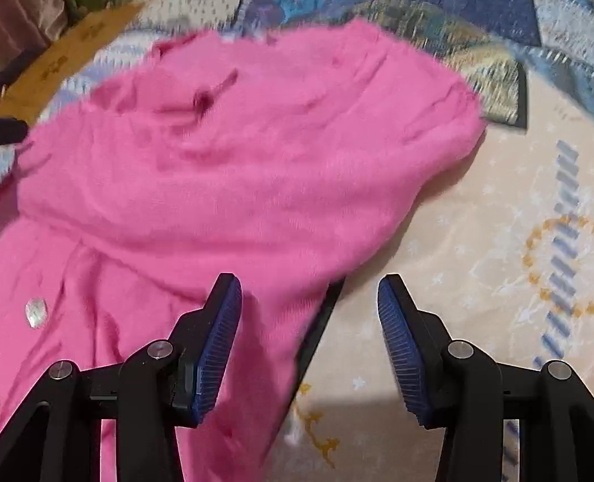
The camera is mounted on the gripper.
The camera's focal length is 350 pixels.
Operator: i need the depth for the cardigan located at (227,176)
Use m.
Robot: 0.156 metres.
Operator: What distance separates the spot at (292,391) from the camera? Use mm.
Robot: 142 millimetres.
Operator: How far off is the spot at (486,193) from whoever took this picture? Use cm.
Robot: 15.4 centimetres.
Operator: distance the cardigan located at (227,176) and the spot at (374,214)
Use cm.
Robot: 6.8 centimetres.
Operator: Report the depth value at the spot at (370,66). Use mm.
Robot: 199 millimetres.
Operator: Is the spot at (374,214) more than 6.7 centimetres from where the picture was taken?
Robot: Yes.
